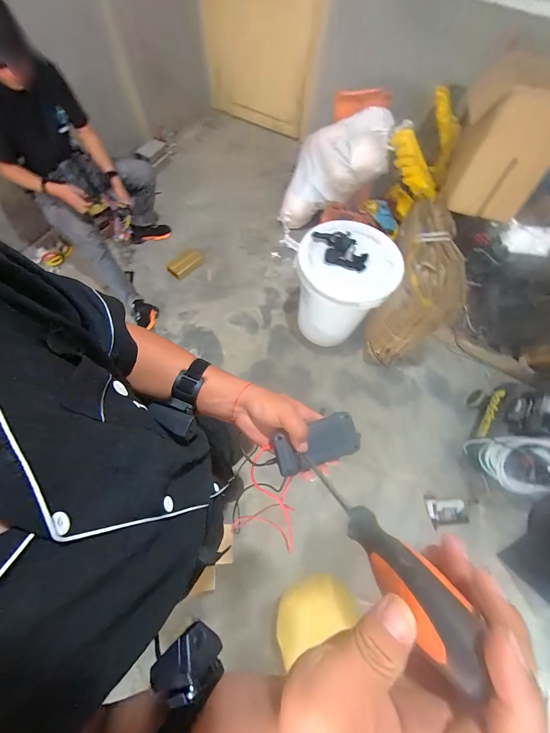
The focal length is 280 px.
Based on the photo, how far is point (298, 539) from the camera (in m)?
1.249

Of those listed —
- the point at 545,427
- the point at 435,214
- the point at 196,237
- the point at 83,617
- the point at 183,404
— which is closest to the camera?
the point at 83,617

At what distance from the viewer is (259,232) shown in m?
1.889

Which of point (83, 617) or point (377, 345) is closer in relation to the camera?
point (83, 617)

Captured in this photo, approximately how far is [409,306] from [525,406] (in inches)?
27.91

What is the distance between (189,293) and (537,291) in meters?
1.862

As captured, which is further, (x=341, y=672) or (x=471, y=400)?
(x=471, y=400)

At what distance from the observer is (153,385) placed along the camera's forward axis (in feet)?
1.240

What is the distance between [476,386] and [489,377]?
0.348 ft

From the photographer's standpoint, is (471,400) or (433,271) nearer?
(433,271)

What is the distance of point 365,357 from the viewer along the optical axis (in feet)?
5.100

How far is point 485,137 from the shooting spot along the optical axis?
4.086 feet

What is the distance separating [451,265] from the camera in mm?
1230

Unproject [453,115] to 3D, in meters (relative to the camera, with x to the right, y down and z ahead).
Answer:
(0.888, -1.247, 1.390)

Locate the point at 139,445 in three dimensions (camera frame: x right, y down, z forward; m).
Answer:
(-0.136, 0.079, 0.279)

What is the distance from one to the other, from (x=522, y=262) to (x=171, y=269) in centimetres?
190.6

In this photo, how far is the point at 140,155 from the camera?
185.0 centimetres

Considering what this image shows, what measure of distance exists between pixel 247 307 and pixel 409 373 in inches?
40.21

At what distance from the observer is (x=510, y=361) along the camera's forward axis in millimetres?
1554

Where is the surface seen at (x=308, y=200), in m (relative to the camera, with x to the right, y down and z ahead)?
(0.208, -1.026, 1.724)

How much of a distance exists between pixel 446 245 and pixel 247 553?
1.629 meters

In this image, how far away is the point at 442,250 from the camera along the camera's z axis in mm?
1267

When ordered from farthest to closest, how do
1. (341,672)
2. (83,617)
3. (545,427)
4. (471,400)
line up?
1. (471,400)
2. (545,427)
3. (83,617)
4. (341,672)
